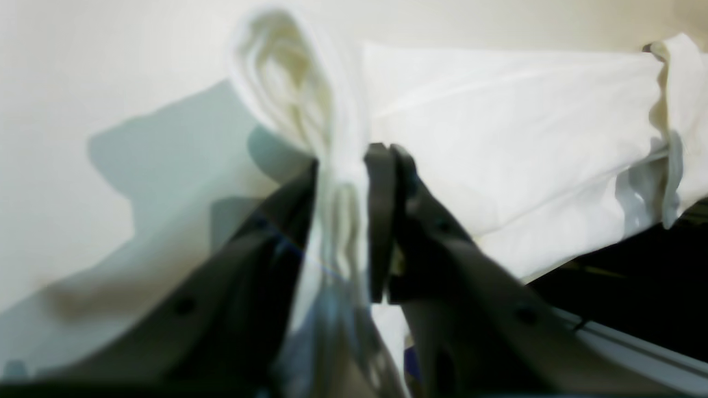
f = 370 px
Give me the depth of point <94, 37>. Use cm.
It's 11.8 centimeters away.

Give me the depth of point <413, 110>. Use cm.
It's 19.5 centimeters away.

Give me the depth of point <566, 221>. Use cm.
It's 27.7 centimeters away.

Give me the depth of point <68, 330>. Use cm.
It's 12.7 centimeters away.

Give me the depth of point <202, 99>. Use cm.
It's 13.9 centimeters away.

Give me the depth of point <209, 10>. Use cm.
It's 13.6 centimeters away.

